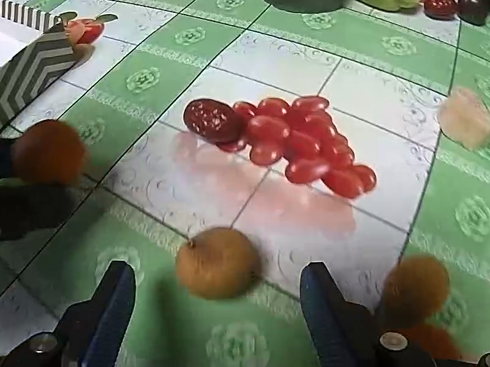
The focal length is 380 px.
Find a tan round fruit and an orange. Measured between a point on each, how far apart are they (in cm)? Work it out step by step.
Tan round fruit: at (217, 263), depth ≈ 12.1 cm
Orange: at (47, 153), depth ≈ 13.4 cm
Offset across the image ≈ 7.5 cm
Depth offset = 13.4 − 12.1 = 1.3 cm
Total distance = √(offset across the image² + depth offset²) = √(7.5² + 1.3²) = 7.6 cm
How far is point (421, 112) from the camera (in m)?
0.178
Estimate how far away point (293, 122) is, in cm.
18.3
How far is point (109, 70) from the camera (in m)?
0.230
